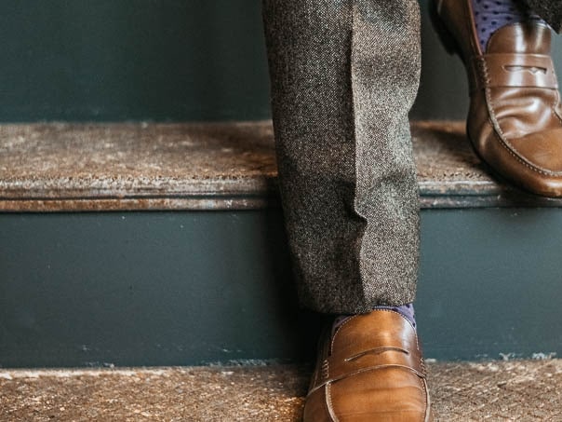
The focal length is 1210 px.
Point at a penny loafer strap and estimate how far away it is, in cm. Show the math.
Location: (520, 70)
Opposite edges: (483, 63), (555, 74)
Size in pixels = √((555 - 483)² + (74 - 63)²) = 73 px
Real size ≈ 7.2 cm
Distance = focal length · real size / size in pixels = 1210 · 7.2 / 73 = 119.3 cm
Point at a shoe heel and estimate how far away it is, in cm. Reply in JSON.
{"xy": [441, 29], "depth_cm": 130.4}
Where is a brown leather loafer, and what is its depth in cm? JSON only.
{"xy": [509, 93], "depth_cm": 120.0}
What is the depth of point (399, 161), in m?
1.08
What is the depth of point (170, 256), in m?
1.18
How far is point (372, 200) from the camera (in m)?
1.06
